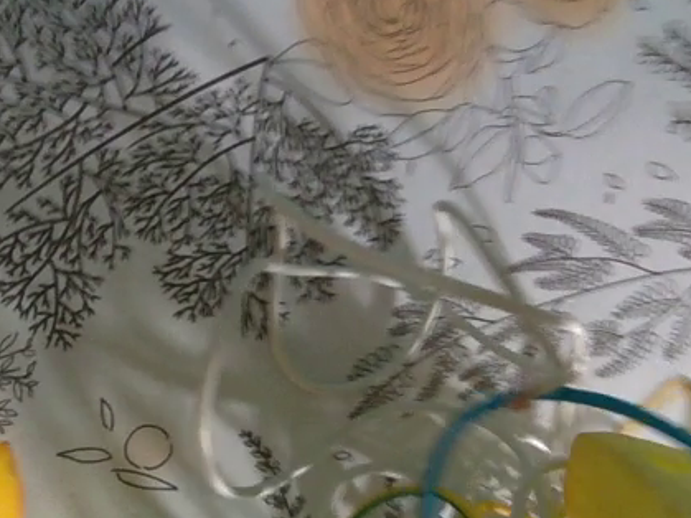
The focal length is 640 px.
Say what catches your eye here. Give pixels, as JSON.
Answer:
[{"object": "greenish-blue cord", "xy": [436, 464]}]

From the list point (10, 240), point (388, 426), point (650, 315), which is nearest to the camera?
point (10, 240)

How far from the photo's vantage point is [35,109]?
95 millimetres

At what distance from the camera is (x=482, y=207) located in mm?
127

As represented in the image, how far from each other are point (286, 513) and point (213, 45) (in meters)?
0.080

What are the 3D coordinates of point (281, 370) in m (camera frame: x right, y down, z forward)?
(-0.011, 0.019, 0.109)

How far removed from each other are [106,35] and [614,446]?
0.096 meters

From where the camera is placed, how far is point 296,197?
112mm

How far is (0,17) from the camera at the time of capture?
0.093 meters

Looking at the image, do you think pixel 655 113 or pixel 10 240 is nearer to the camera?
pixel 10 240

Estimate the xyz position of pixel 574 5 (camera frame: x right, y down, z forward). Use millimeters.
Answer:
(48, -53, 137)

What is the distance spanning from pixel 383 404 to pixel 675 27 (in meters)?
0.107

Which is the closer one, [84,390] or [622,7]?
[84,390]

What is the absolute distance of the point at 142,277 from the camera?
0.101 metres

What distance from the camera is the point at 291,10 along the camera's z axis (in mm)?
112

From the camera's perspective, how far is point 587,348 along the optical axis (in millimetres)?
136

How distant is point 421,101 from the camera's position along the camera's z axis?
12.2 centimetres
